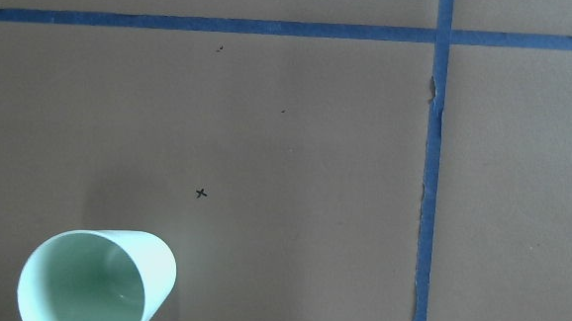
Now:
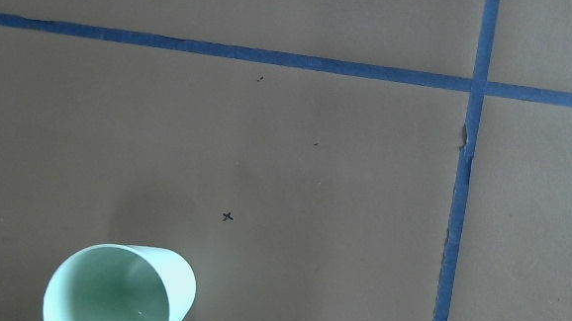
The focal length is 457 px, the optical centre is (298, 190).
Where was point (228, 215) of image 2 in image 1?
[201, 192]
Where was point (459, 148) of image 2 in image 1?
[428, 101]
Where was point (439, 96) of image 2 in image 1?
[404, 49]
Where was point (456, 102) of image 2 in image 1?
[422, 54]
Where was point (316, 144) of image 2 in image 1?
[283, 111]
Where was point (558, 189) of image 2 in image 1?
[531, 133]
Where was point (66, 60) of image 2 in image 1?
[19, 48]
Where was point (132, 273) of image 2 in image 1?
[110, 258]
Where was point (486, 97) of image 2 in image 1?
[452, 46]
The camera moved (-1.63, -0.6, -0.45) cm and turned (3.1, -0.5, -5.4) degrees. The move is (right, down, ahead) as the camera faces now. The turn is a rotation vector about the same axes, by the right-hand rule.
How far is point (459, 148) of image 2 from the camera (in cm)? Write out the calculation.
Same point in image 1: (428, 101)
Lens distortion: small
Corrected for the turn = (428, 101) rotated by (-3.1, 0.5, 5.4) degrees = (438, 139)
Parallax in x = 438 - 459 = -21 px
Pixels from centre = 438 - 298 = 140 px
Depth = (focal length * move right - pixels from centre * move ahead) / parallax = (457 * (-1.63) - 140 * (-0.45)) / (-21) = (-744.91 - (-63)) / (-21) = -681.91 / (-21) = 32.5 cm
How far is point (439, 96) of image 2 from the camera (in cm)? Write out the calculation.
Same point in image 1: (404, 49)
Lens distortion: small
Corrected for the turn = (404, 49) rotated by (-3.1, 0.5, 5.4) degrees = (418, 86)
Parallax in x = 418 - 439 = -21 px
Pixels from centre = 418 - 298 = 120 px
Depth = (focal length * move right - pixels from centre * move ahead) / parallax = (457 * (-1.63) - 120 * (-0.45)) / (-21) = (-744.91 - (-54)) / (-21) = -690.91 / (-21) = 32.9 cm
